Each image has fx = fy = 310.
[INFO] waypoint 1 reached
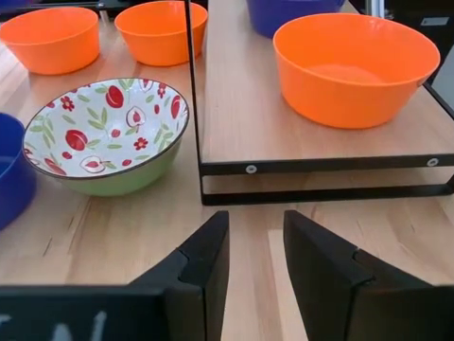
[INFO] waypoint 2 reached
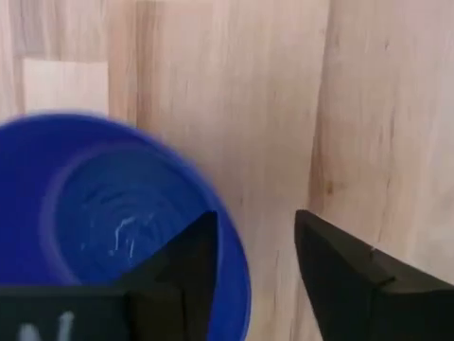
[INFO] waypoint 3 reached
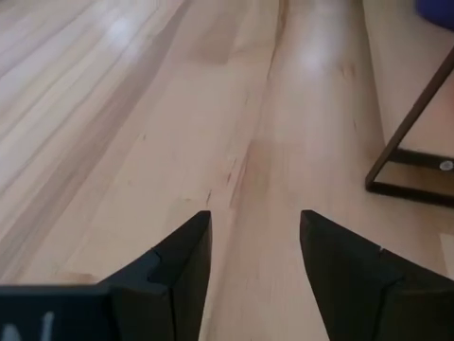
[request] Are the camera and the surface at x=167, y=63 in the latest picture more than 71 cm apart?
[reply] Nope.
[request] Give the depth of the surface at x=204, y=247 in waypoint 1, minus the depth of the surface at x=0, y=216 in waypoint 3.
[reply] -12.6 cm.
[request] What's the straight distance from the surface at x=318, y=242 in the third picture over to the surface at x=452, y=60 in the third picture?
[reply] 12.5 cm.
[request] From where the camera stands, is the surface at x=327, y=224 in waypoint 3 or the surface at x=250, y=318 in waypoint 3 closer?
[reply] The surface at x=327, y=224 in waypoint 3.
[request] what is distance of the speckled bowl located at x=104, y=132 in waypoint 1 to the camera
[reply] 27.7 cm.
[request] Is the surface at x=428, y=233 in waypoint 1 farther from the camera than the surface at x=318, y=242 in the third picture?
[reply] Yep.
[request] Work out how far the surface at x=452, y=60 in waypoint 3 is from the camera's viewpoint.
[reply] 14.7 cm.
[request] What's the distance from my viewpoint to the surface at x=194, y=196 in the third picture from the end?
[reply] 24.9 cm.
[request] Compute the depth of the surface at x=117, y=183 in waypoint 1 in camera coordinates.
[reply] 20.5 cm.
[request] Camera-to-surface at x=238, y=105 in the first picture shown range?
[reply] 25.6 cm.
